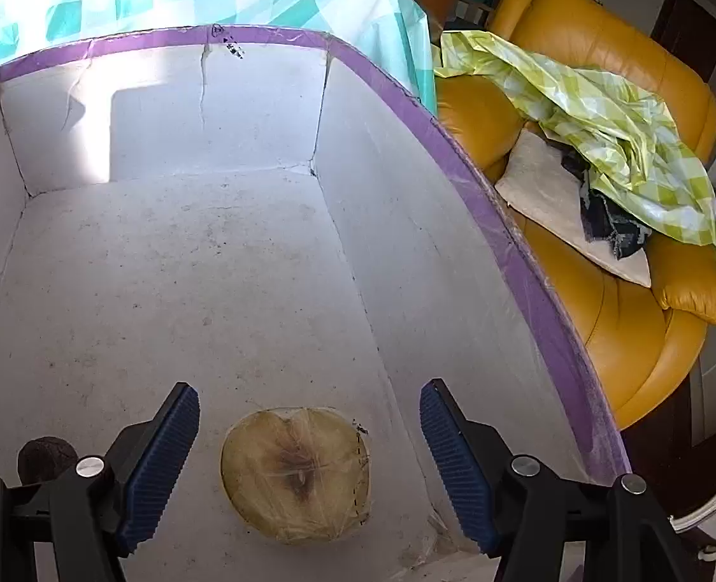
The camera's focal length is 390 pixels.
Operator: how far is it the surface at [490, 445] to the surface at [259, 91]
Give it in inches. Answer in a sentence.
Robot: The vector from the surface at [490, 445] to the surface at [259, 91] has a length of 10.3 inches.
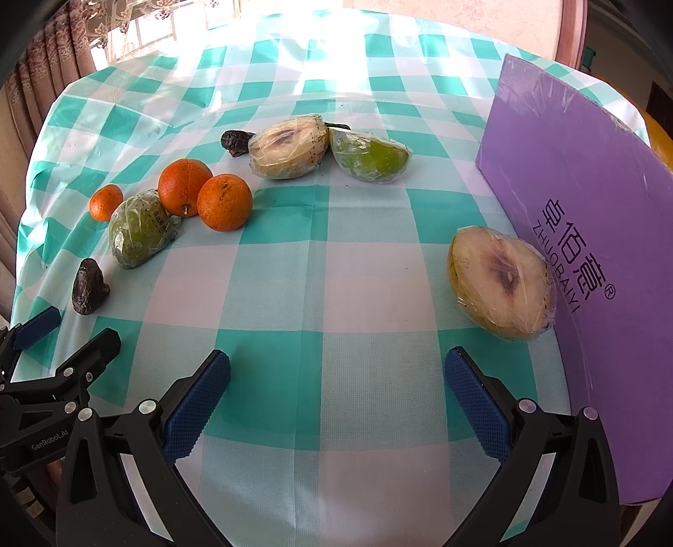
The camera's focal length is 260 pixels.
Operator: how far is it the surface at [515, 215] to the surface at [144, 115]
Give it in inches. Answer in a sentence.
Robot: The vector from the surface at [515, 215] to the surface at [144, 115] has a length of 19.7 inches.
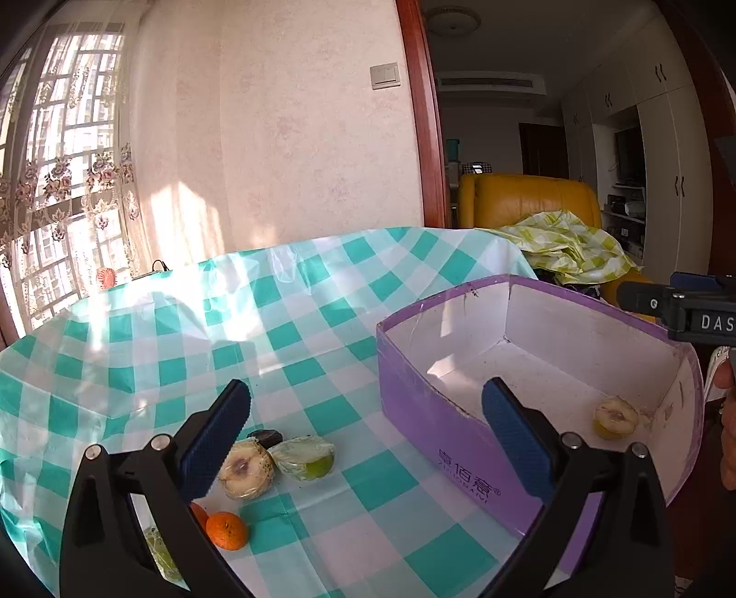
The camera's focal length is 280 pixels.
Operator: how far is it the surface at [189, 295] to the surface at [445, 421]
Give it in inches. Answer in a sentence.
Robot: The vector from the surface at [189, 295] to the surface at [445, 421] has a length of 20.4 inches.
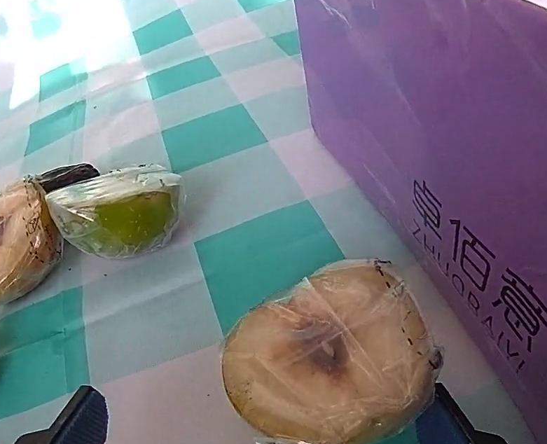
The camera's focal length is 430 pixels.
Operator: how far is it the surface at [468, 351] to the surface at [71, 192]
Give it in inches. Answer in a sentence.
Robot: The vector from the surface at [468, 351] to the surface at [71, 192] has a length of 6.8 inches.
